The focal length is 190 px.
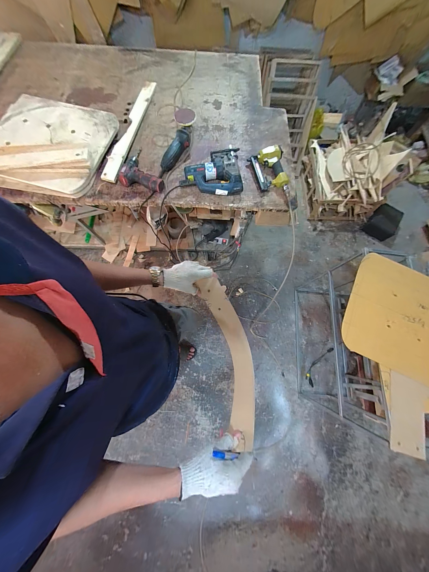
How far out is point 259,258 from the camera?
155.5 centimetres

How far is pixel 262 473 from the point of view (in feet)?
3.696

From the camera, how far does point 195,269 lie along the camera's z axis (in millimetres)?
554

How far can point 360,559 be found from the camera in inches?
40.40

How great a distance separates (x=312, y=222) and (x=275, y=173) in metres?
0.895

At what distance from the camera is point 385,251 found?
840 millimetres

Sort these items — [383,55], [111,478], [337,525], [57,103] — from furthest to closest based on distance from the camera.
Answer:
[383,55] > [337,525] > [57,103] > [111,478]

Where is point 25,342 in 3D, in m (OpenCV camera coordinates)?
(-0.173, 0.052, 0.173)

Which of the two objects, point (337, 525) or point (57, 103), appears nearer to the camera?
point (57, 103)

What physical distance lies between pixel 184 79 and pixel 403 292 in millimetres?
1465

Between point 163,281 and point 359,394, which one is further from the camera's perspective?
point 359,394

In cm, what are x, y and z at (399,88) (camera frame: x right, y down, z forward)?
(128.3, -136.9, 130.9)

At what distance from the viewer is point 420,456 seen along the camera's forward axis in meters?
0.633

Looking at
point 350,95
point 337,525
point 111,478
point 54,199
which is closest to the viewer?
point 111,478

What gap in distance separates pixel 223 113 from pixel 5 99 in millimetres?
1071

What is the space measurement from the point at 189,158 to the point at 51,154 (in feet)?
1.832

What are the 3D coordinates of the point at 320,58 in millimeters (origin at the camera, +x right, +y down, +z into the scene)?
(702, -1513, 1252)

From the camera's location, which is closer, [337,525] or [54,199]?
[54,199]

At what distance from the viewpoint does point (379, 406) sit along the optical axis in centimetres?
107.8

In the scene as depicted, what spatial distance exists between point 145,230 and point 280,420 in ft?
5.165

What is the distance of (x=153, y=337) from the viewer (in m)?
0.445

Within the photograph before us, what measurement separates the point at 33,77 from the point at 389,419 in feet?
7.456

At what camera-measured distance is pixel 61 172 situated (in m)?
0.783
